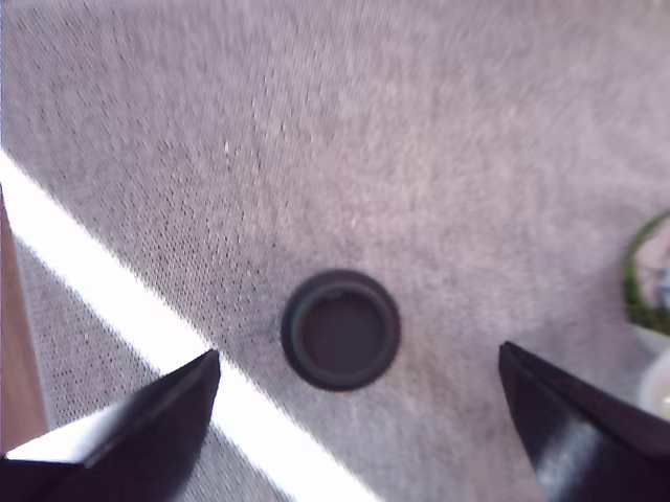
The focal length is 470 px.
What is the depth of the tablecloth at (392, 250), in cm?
17.5
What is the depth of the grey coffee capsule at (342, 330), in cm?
14.1
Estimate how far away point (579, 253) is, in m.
0.188
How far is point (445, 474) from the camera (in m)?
0.186
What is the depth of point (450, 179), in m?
0.181
